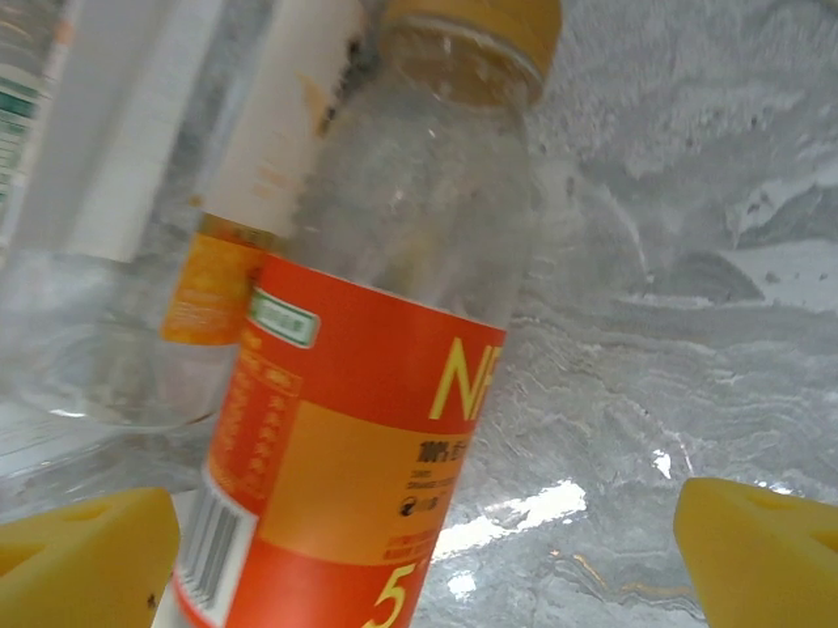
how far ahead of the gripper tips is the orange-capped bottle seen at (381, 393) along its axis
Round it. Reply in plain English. To be level with the orange-capped bottle seen at (381, 393), the gripper must still advance 1 cm.
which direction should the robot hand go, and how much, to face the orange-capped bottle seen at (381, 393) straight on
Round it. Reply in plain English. For a straight-on approach to the orange-capped bottle seen at (381, 393), shift the end effector 1 cm to the left and 2 cm up.
